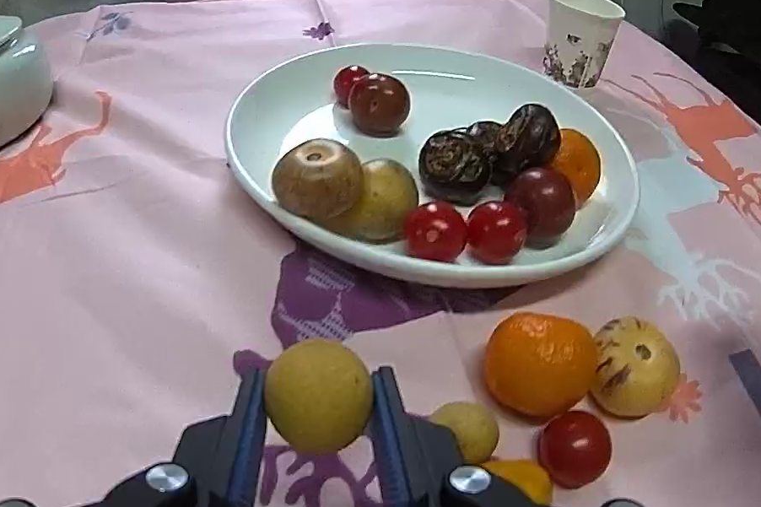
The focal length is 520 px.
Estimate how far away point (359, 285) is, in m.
0.248
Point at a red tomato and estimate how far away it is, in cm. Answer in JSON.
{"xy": [575, 442], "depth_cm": 16.8}
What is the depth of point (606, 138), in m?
0.307
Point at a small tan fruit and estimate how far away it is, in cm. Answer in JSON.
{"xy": [636, 358], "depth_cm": 18.6}
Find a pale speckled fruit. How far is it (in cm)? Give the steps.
Position in the image: (317, 385)
Endpoints: (318, 339), (318, 453)
Span in the image = 453 − 339 = 114 px
Real span ≈ 2.6 cm
Depth = focal length × real span / span in the image = 520 × 2.6 / 114 = 11.9 cm
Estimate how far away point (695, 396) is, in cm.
19.7
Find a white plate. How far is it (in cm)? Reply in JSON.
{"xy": [289, 107], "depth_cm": 34.8}
